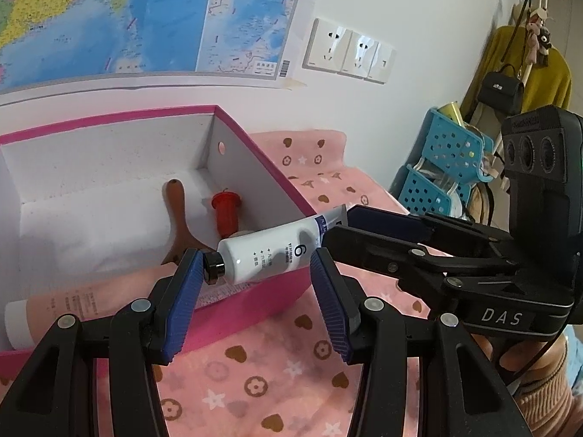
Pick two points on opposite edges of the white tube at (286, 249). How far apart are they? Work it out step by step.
True size ≈ 2.5 cm
Edge pixels: (280, 225), (292, 270)
Size in the image = √((292 - 280)² + (270 - 225)²) = 47 px
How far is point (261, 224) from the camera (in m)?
0.300
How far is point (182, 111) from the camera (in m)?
0.311
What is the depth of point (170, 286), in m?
0.088
